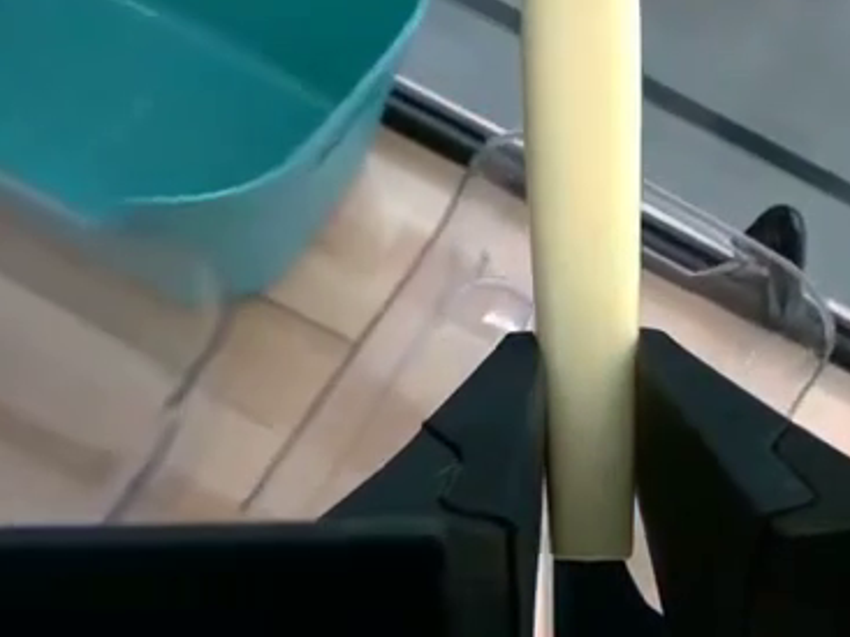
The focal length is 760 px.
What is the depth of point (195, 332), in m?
0.359
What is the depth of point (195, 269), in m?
0.328
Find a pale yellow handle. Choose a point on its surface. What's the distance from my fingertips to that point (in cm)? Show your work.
Where the fingertips would meet: pixel (606, 377), depth ≈ 10.9 cm
Pale yellow handle: pixel (582, 26), depth ≈ 9.0 cm
Ahead = object depth − fingertip depth = 9.0 − 10.9 = -1.9 cm
Right of the fingertips ≈ -0.5 cm
Down from the fingertips ≈ -4.5 cm
Total distance = √(ahead² + right² + down²) = √((-1.9)² + (-0.5)² + (-4.5)²) = 4.9 cm
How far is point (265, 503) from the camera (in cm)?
32.7
